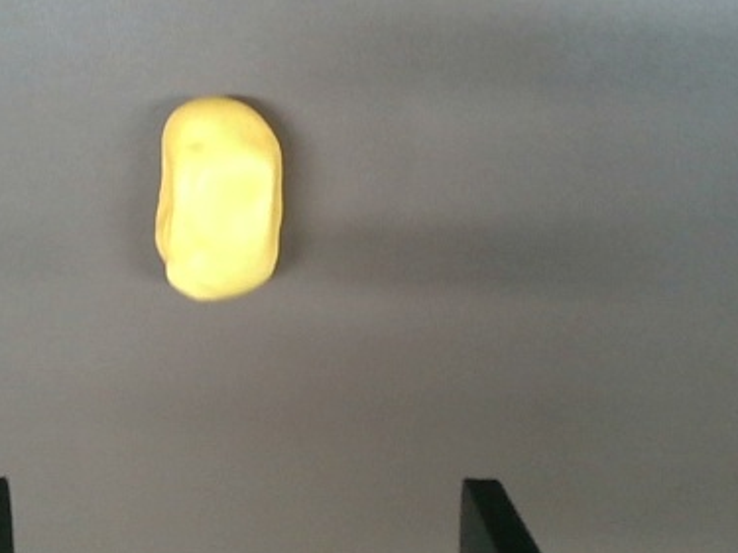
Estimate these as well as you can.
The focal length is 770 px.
Question: How far away from the viewer does pixel (555,394) sit? Give it in mm.
Answer: About 410 millimeters.

Question: how far away is pixel (40,355) from the camera in this shot
Give it in mm.
Answer: About 379 millimeters.

Question: How far does pixel (302,71) lie from the point of view of this shot? Give it in mm.
Answer: About 344 millimeters.

Question: How far is pixel (136,441) to pixel (187,372)? Give it in mm.
Answer: About 50 millimeters.

Question: Distance from pixel (40,355) to pixel (52,180)? Give it in mm.
Answer: About 93 millimeters.

Question: Depth reading at pixel (187,372)? Give it in mm.
Answer: About 389 millimeters.

Question: Can you measure pixel (587,199) to pixel (302,71)? Give it in mm.
Answer: About 149 millimeters.

